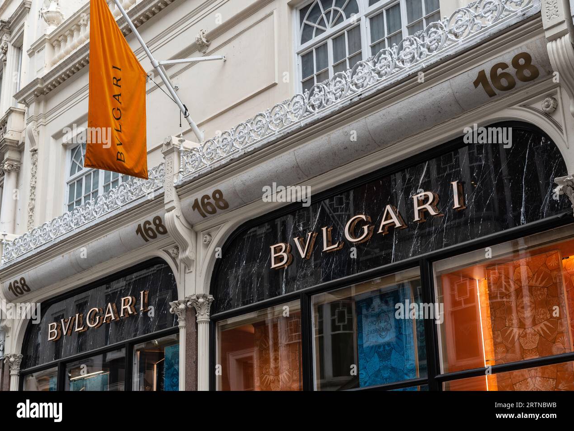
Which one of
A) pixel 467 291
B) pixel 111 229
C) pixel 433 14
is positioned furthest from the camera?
pixel 111 229

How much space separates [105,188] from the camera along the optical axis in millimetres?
16873

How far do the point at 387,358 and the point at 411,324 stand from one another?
0.57m

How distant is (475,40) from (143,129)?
5.98 meters

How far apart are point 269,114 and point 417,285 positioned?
353 centimetres

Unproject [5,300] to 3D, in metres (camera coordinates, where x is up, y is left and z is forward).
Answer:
(-1.82, 6.04, 17.23)

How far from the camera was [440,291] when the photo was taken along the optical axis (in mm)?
9696

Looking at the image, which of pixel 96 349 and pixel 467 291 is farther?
pixel 96 349

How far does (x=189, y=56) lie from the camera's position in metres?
15.3

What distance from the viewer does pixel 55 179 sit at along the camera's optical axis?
18.4 meters

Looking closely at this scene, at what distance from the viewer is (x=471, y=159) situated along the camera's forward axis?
9673 mm

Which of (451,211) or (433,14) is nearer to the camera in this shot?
(451,211)

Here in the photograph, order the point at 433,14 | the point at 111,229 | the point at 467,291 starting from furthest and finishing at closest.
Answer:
the point at 111,229 > the point at 433,14 > the point at 467,291

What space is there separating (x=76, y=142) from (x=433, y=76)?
416 inches

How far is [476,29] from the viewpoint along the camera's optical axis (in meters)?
9.42

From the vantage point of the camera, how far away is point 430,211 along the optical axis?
9853 mm

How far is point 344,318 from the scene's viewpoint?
10.7 metres

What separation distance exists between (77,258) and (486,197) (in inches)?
336

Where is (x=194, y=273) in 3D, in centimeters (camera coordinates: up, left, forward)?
(-93, 148, 1286)

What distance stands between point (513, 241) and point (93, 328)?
8.68 meters

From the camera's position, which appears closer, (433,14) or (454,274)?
(454,274)

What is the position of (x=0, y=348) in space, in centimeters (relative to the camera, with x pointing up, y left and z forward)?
(-288, 619, 1734)

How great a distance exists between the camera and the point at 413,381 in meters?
9.60
